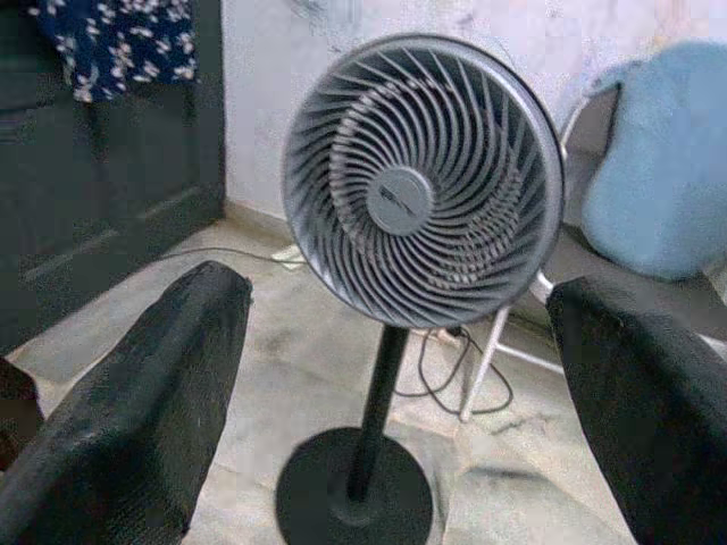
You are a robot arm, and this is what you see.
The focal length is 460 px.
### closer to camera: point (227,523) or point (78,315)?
point (227,523)

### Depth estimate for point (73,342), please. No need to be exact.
~103 cm

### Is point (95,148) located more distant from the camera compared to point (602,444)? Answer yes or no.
yes

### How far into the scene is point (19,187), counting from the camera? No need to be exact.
~90 cm

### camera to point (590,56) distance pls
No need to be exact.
~98 cm

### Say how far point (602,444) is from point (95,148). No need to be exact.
~118 cm

